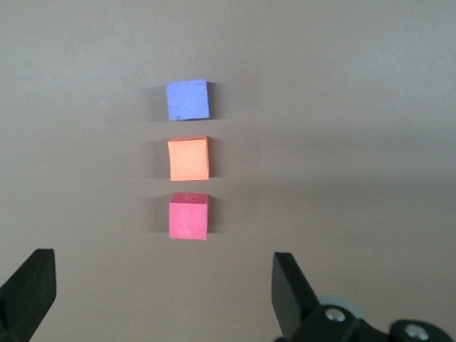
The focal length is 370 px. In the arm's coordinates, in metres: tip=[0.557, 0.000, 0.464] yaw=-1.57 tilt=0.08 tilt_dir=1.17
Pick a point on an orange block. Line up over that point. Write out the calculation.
Orange block: at (189, 163)
Spot straight below the gripper: (202, 158)
Error right in the picture ≈ -0.019 m
Error up in the picture ≈ -0.007 m
Picture right, in the arm's axes = (cos(yaw), sin(yaw)) = (cos(-1.57), sin(-1.57)) = (0.001, -1.000)
Picture up, in the arm's axes = (-sin(yaw), cos(yaw)) = (1.000, 0.001)
Move = error right × picture right + error up × picture up = -0.019 × (0.001, -1.000) + (-0.007) × (1.000, 0.001) = (-0.007, 0.019) m
Target = tip + move = (0.557, 0.000) + (-0.007, 0.019) = (0.550, 0.019) m
Length of the move = √((-0.007)² + 0.019²) = 0.02025 m
Lined up before moving (within 0.02 m)? 0.02025 ≥ 0.02, so no
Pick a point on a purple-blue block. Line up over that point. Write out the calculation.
Purple-blue block: at (188, 96)
Spot straight below the gripper: (202, 158)
Error right in the picture ≈ -0.020 m
Error up in the picture ≈ 0.096 m
Picture right, in the arm's axes = (cos(yaw), sin(yaw)) = (cos(-1.57), sin(-1.57)) = (0.001, -1.000)
Picture up, in the arm's axes = (-sin(yaw), cos(yaw)) = (1.000, 0.001)
Move = error right × picture right + error up × picture up = -0.020 × (0.001, -1.000) + 0.096 × (1.000, 0.001) = (0.096, 0.020) m
Target = tip + move = (0.557, 0.000) + (0.096, 0.020) = (0.653, 0.020) m
Length of the move = √(0.096² + 0.020²) = 0.098 m
Lined up before moving (within 0.02 m)? 0.098 ≥ 0.02, so no
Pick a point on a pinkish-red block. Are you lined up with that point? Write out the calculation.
Pinkish-red block: at (188, 206)
Spot straight below the gripper: (202, 158)
Error right in the picture ≈ -0.024 m
Error up in the picture ≈ -0.075 m
Picture right, in the arm's axes = (cos(yaw), sin(yaw)) = (cos(-1.57), sin(-1.57)) = (0.001, -1.000)
Picture up, in the arm's axes = (-sin(yaw), cos(yaw)) = (1.000, 0.001)
Move = error right × picture right + error up × picture up = -0.024 × (0.001, -1.000) + (-0.075) × (1.000, 0.001) = (-0.075, 0.024) m
Target = tip + move = (0.557, 0.000) + (-0.075, 0.024) = (0.482, 0.024) m
Length of the move = √((-0.075)² + 0.024²) = 0.079 m
Lined up (within 0.02 m)? 0.079 ≥ 0.02, so no
